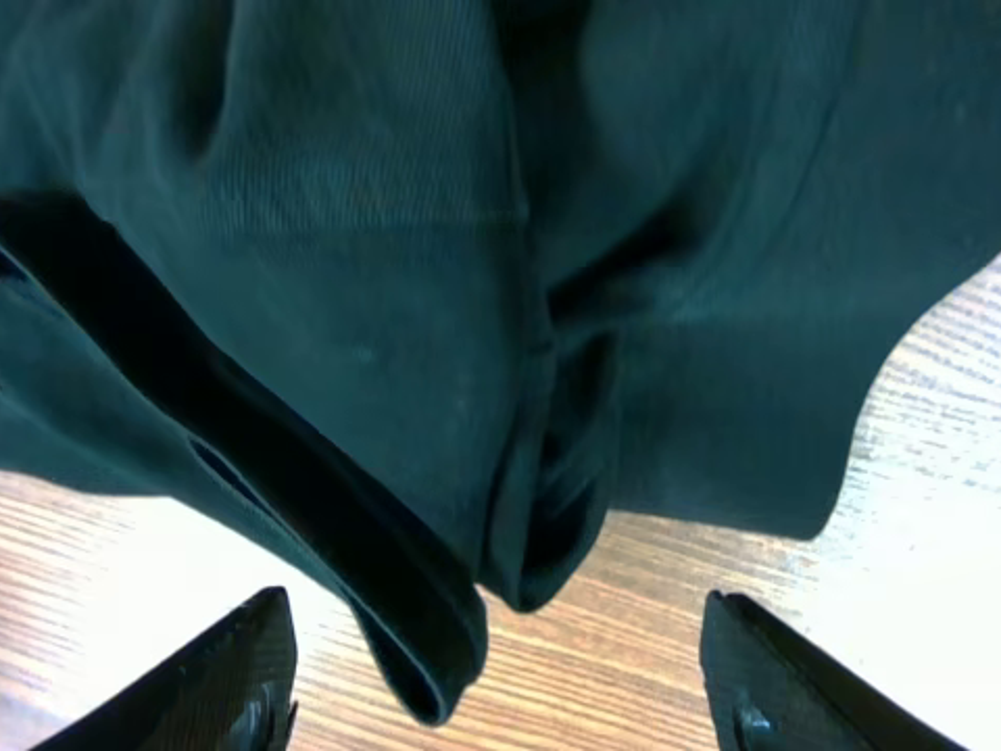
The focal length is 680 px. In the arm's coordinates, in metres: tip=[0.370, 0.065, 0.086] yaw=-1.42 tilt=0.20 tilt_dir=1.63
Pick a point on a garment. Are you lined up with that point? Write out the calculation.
Garment: pixel (409, 201)
Spot straight below the gripper: (575, 402)
Offset right in the picture ≈ -0.022 m
Offset up in the picture ≈ 0.052 m
Picture right, in the arm's axes = (cos(yaw), sin(yaw)) = (cos(-1.42), sin(-1.42)) = (0.150, -0.989)
Picture up, in the arm's axes = (-sin(yaw), cos(yaw)) = (0.989, 0.150)
Move = offset right × picture right + offset up × picture up = -0.022 × (0.150, -0.989) + 0.052 × (0.989, 0.150) = (0.048, 0.030) m
New position = tip + move = (0.370, 0.065) + (0.048, 0.030) = (0.418, 0.095) m
Distance to move = √(0.048² + 0.030²) = 0.057 m
Lined up (within 0.02 m)? 0.057 ≥ 0.02, so no
